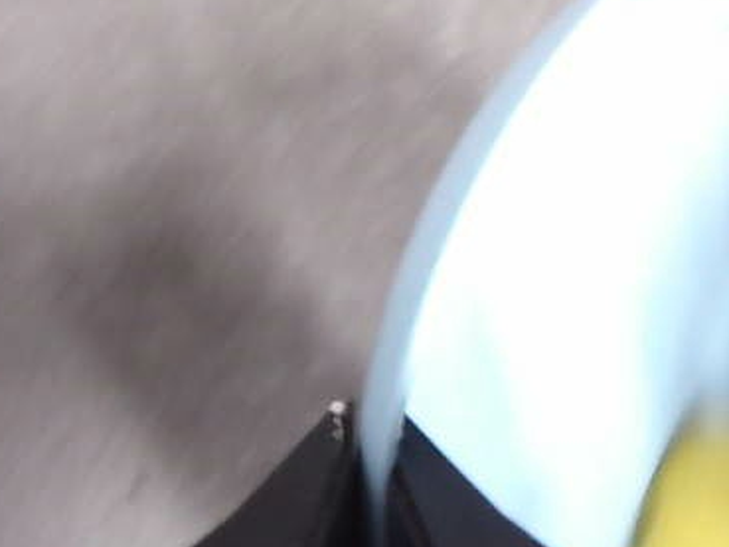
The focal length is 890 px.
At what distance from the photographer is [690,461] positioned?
19.8 cm

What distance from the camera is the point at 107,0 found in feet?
1.07

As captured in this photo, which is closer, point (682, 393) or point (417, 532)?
point (417, 532)

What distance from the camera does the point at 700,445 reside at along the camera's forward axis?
201mm

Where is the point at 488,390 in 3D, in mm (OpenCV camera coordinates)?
(22, 21, 159)

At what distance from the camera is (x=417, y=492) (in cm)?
10.2

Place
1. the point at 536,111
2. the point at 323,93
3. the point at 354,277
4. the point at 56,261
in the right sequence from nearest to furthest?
the point at 536,111 < the point at 56,261 < the point at 354,277 < the point at 323,93

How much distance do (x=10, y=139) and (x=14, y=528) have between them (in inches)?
4.82

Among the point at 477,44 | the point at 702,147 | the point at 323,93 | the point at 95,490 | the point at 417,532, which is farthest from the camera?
the point at 477,44

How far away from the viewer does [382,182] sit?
13.54 inches

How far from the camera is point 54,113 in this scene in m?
0.30

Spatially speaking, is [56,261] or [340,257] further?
[340,257]

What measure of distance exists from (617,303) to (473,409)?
0.145 feet

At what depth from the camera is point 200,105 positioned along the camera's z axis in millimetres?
324

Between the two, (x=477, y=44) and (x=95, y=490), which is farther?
(x=477, y=44)

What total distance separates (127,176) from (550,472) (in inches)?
7.37

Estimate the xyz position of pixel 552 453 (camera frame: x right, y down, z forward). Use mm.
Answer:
(36, 35, 173)

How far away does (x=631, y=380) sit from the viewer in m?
0.19

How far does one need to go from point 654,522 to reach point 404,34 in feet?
0.81

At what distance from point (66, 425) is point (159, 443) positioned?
0.03 meters

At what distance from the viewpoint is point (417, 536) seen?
3.65 inches

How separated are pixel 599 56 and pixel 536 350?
0.06 m

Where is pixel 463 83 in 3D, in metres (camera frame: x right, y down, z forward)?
(0.042, -0.081, 0.381)
